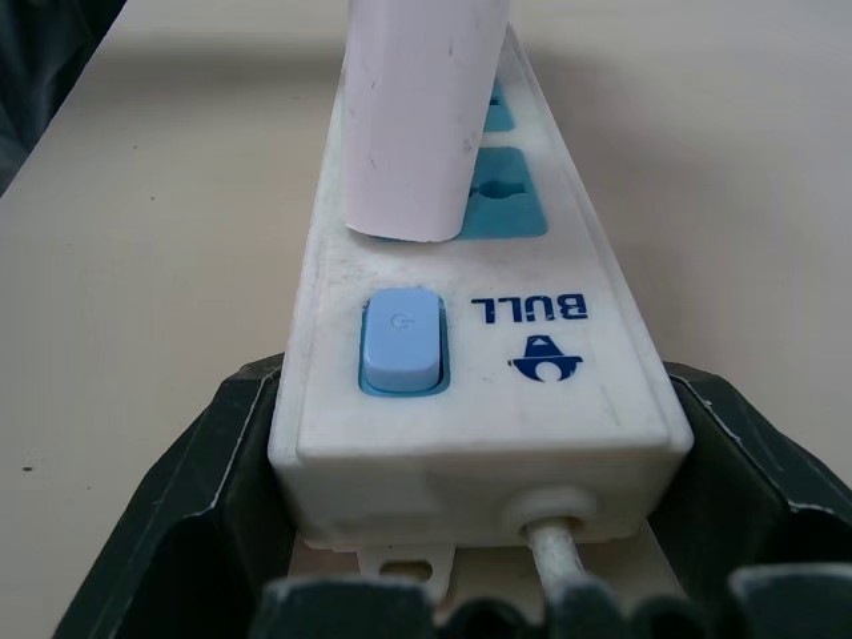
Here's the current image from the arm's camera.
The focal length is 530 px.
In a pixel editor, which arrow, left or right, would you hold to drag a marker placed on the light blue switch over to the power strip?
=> right
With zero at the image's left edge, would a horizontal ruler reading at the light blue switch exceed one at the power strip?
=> no
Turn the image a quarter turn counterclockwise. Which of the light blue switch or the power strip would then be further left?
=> the light blue switch
